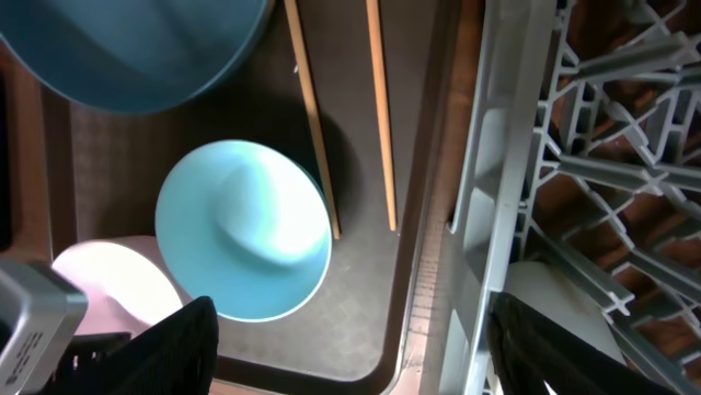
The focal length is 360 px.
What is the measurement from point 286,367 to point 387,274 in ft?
0.395

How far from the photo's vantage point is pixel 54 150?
0.288 metres

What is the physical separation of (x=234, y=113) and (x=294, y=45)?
0.214 feet

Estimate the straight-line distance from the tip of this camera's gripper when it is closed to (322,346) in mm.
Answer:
209

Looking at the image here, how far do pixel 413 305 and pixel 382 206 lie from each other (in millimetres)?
76

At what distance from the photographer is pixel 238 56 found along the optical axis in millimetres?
197

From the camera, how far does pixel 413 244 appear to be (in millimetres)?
253

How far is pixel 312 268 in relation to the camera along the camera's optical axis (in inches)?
9.85

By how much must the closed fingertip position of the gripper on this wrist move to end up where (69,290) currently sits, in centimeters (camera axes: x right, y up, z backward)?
(-11.5, -0.4, -5.1)

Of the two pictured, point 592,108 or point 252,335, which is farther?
point 252,335

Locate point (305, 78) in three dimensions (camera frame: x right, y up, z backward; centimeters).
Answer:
(-2.9, 7.9, -24.1)

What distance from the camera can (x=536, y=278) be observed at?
0.673 feet

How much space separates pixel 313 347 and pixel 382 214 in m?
0.125

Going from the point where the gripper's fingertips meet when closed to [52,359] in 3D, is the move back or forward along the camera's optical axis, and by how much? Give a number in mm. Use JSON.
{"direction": "forward", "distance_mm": 45}

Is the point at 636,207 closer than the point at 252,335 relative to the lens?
Yes

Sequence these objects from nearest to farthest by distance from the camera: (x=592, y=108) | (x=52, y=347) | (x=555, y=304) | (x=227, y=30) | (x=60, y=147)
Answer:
(x=52, y=347), (x=555, y=304), (x=592, y=108), (x=227, y=30), (x=60, y=147)

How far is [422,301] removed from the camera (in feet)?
0.848

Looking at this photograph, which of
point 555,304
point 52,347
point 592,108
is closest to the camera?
point 52,347

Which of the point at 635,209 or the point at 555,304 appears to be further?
the point at 635,209

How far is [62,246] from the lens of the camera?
0.979 feet

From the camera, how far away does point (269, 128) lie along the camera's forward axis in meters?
0.257

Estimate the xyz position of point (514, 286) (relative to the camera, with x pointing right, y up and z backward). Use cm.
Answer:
(9.4, -5.2, -20.0)

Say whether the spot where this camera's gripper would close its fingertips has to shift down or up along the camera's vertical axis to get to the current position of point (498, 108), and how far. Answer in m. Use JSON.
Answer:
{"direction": "up", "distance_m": 0.076}

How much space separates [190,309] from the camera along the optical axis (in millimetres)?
82

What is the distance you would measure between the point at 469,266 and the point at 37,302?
18.5cm

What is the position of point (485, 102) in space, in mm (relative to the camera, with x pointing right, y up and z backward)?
(73, 49, -187)

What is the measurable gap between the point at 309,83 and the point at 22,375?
20.4 centimetres
